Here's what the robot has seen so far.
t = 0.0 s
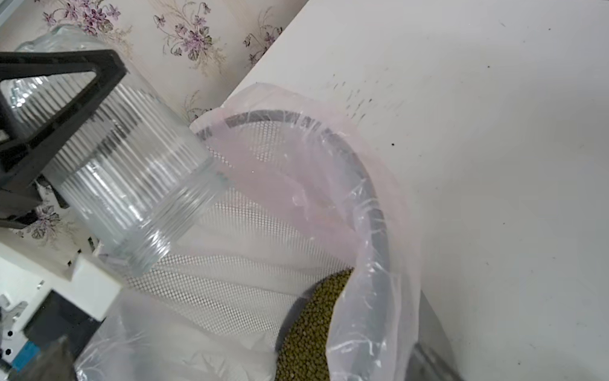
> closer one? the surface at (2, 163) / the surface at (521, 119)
the surface at (2, 163)
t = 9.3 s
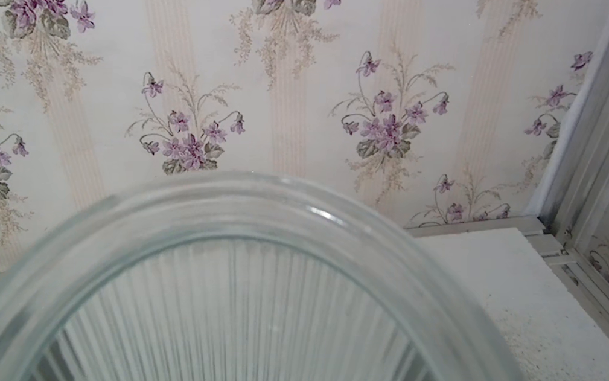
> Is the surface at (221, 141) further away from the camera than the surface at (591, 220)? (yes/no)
no
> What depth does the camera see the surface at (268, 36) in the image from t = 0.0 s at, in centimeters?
85.8 cm
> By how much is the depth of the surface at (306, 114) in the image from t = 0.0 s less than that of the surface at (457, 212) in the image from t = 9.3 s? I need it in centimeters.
28.7 cm
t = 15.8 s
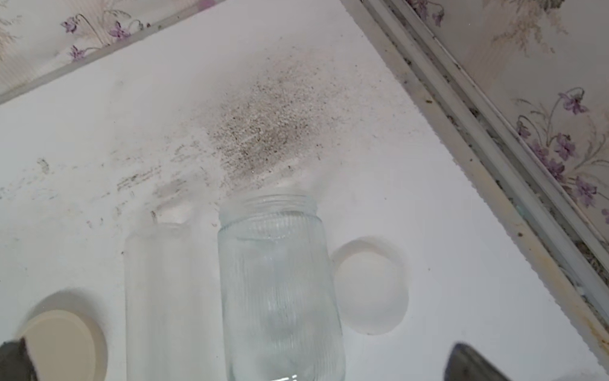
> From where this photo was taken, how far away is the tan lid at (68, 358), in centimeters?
31.3 cm
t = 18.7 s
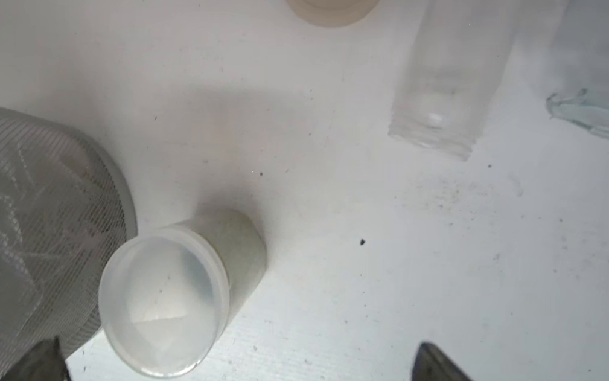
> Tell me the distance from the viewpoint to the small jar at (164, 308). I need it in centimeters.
19.5 cm
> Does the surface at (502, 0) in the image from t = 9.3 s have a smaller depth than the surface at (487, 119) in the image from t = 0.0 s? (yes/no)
yes
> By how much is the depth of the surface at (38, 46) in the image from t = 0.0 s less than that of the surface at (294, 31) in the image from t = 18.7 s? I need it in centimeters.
10.7 cm
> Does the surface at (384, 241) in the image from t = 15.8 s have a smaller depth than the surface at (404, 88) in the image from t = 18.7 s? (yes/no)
no
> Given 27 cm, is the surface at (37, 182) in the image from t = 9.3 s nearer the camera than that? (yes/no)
no
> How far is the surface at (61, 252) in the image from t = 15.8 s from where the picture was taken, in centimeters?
34.9 cm
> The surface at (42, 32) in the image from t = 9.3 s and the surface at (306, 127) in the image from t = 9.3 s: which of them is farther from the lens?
the surface at (306, 127) in the image from t = 9.3 s
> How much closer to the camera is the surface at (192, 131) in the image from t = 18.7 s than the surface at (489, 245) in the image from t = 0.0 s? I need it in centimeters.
14.9 cm
